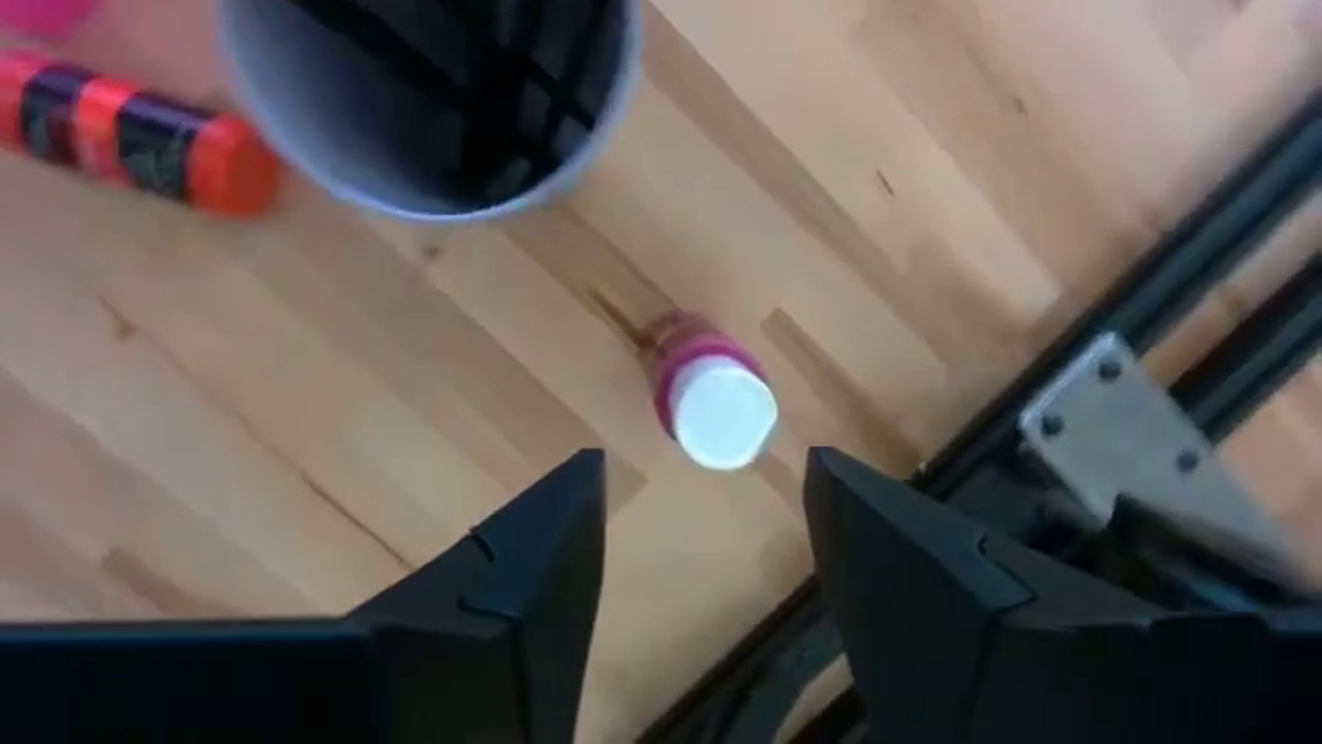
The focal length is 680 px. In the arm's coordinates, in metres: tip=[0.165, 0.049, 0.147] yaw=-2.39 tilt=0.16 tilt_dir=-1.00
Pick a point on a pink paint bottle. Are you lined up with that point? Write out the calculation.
Pink paint bottle: pixel (713, 399)
Where the gripper would land: (692, 392)
Offset right in the image ≈ 0.005 m
Offset up in the image ≈ -0.002 m
Image right, in the arm's axes = (cos(yaw), sin(yaw)) = (cos(-2.39), sin(-2.39)) = (-0.731, -0.683)
Image up, in the arm's axes = (-sin(yaw), cos(yaw)) = (0.683, -0.731)
Move = offset right · image right + offset up · image up = 0.005 · (-0.731, -0.683) + (-0.002) · (0.683, -0.731) = (-0.005, -0.002) m
Target = tip + move = (0.165, 0.049) + (-0.005, -0.002) = (0.160, 0.047) m
Length of the move = √((-0.005)² + (-0.002)²) = 0.005 m
Lined up (within 0.02 m)? 0.005 < 0.02, so yes
